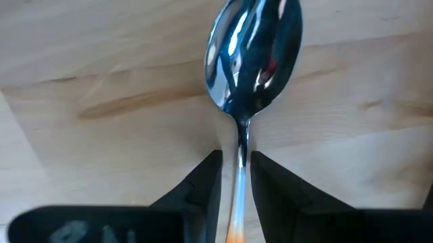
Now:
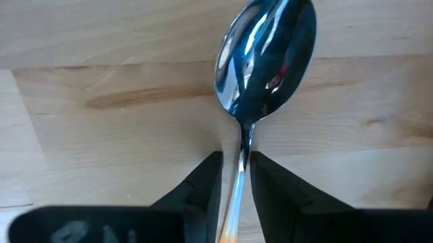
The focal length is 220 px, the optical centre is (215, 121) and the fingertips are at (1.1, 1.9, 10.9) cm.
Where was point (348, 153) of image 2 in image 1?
[347, 139]
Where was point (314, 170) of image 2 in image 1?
[314, 158]
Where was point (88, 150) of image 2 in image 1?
[85, 161]
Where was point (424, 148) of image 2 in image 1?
[424, 127]
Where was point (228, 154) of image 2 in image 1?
[227, 151]
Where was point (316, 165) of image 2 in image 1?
[316, 153]
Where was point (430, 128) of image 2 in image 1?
[429, 107]
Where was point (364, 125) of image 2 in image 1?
[361, 109]
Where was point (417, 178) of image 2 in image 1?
[420, 157]
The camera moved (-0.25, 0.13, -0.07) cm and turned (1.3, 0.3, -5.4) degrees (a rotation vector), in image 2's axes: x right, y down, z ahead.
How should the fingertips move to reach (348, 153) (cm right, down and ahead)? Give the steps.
Match in image 1: (347, 139)
Lens distortion: small
With the camera's turn undone = (347, 139) rotated by (-1.3, -0.3, 5.4) degrees = (343, 156)
Parallax in x = 343 − 348 = -5 px, too small to triangulate
Estimated depth ≈ 10.2 cm
Right of the camera = (x − centre x) × depth ÷ focal length = (348 − 215) × 10.2 ÷ 220 = 6.2 cm
Down from the camera = (y − centre y) × depth ÷ focal length = (153 − 121) × 10.2 ÷ 220 = 1.5 cm
Offset = (right, down, depth) − fingertips = (6.2, 1.5, 10.2) − (1.1, 1.9, 10.9) = (5.1, -0.4, -0.7) cm
Between the fingers? no
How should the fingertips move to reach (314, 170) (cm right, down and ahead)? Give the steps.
Match in image 1: (314, 158)
Lens distortion: small
With the camera's turn undone = (314, 158) rotated by (-1.3, -0.3, 5.4) degrees = (309, 172)
Parallax in x = 309 − 314 = -5 px, too small to triangulate
Estimated depth ≈ 10.4 cm
Right of the camera = (x − centre x) × depth ÷ focal length = (314 − 215) × 10.4 ÷ 220 = 4.7 cm
Down from the camera = (y − centre y) × depth ÷ focal length = (170 − 121) × 10.4 ÷ 220 = 2.3 cm
Offset = (right, down, depth) − fingertips = (4.7, 2.3, 10.4) − (1.1, 1.9, 10.9) = (3.6, 0.4, -0.5) cm
Between the fingers? maybe
